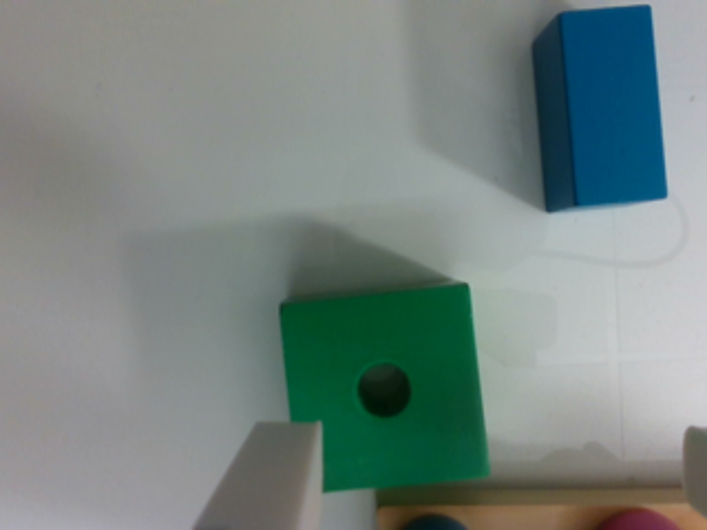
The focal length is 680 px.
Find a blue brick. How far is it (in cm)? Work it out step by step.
Location: (595, 54)
Opposite edges: (540, 113), (659, 102)
Size in the image = sqrt((659 - 540)**2 + (113 - 102)**2) = 120 px
Physical size ~ 3.7 cm
Depth = focal length * physical size / size in the image = 680 * 3.7 / 120 = 21.0 cm
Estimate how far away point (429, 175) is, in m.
0.237
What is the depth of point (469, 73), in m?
0.236
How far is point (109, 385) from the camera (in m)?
0.238
